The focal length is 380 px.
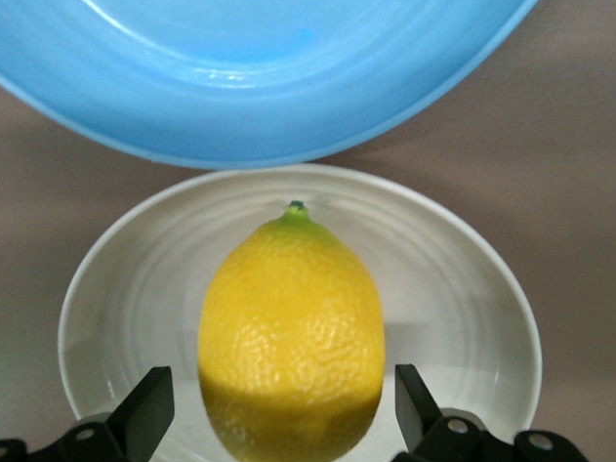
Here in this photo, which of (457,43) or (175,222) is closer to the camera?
(457,43)

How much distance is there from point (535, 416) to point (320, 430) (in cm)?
13.6

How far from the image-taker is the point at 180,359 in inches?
6.90

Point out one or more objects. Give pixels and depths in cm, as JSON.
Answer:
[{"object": "small oval yellow lemon", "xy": [291, 339], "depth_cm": 11.0}]

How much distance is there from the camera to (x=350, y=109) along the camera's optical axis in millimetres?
113

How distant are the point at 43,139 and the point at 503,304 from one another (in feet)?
0.61

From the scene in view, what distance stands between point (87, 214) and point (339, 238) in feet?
0.34

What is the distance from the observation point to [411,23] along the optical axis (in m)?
0.11

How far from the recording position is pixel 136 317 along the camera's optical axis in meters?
0.17

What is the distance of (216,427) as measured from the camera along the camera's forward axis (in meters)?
0.12

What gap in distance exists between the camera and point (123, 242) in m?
0.14

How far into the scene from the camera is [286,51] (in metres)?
0.12

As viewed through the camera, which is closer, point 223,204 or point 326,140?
point 326,140

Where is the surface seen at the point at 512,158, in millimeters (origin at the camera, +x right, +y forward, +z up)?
(73, 134, 26)

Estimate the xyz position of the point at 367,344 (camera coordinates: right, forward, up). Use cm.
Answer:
(1.9, 11.8, -3.6)

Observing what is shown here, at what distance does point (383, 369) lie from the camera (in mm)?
126

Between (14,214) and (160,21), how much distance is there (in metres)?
0.11
